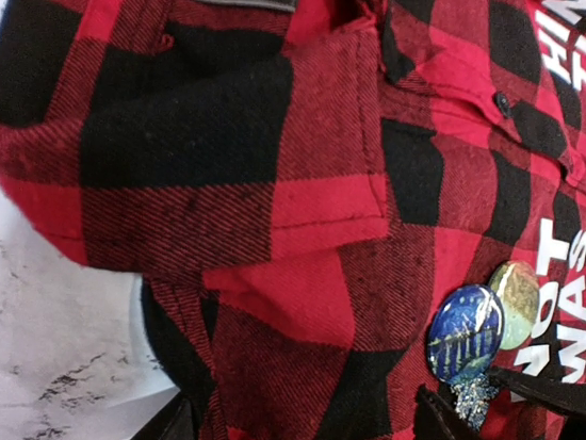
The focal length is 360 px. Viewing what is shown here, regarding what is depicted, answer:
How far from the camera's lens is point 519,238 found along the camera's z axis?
0.488 ft

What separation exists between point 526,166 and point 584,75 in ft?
0.434

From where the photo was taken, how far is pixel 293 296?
88 mm

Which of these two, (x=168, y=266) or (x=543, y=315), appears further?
(x=543, y=315)

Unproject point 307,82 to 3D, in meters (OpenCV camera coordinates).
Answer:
(0.003, -0.030, 0.074)

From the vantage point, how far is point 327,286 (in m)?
0.092

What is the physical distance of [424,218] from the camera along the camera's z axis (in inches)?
4.37

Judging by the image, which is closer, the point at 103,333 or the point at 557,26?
the point at 103,333

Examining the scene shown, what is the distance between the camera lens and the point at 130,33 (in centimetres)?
8.3

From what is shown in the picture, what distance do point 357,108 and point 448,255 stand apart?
6.5cm

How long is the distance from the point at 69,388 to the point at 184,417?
3.4cm

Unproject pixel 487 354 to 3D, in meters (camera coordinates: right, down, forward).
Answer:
(0.083, 0.058, 0.133)

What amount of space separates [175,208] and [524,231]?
0.158m

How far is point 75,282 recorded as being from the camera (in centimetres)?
8.3

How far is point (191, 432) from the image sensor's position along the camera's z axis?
0.087 m

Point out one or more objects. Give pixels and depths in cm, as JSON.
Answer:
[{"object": "brooch", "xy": [469, 395], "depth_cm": 13.4}]

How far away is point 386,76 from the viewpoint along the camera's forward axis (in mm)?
112

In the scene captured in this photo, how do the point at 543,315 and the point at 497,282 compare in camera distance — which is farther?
the point at 543,315
